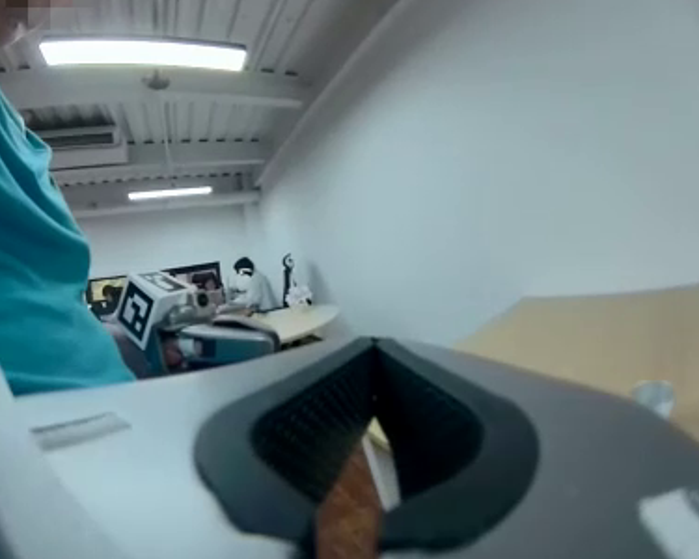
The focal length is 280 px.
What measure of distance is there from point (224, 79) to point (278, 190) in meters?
1.775

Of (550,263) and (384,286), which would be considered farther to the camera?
(384,286)

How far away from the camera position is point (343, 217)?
7.640 feet

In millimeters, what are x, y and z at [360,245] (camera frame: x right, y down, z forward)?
(87, -269, 2215)

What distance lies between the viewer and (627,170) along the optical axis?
26.14 inches

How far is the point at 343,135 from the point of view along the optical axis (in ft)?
6.757

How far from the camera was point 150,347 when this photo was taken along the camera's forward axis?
0.269 m

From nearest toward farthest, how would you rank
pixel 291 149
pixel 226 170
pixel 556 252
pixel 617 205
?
pixel 617 205 → pixel 556 252 → pixel 291 149 → pixel 226 170

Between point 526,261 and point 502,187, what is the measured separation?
1.165 feet

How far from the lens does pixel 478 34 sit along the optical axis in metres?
0.913

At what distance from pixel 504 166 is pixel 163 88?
2.012m

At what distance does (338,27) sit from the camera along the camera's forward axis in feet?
5.168

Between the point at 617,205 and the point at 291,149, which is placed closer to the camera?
the point at 617,205

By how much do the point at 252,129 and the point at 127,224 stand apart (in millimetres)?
2702

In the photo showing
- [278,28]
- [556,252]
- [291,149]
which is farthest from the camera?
[291,149]

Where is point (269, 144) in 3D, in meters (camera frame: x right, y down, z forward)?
(-1.140, -1.806, 3.504)

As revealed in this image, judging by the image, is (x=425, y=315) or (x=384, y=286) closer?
(x=425, y=315)

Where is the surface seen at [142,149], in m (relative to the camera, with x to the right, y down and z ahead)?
(-2.625, -1.456, 2.852)

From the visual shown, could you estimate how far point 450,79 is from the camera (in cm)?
113.6

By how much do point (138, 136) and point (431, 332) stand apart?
372.3 cm

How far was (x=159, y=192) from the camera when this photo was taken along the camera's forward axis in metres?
3.318

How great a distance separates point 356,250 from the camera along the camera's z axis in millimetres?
2278

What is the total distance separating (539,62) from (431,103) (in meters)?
0.626
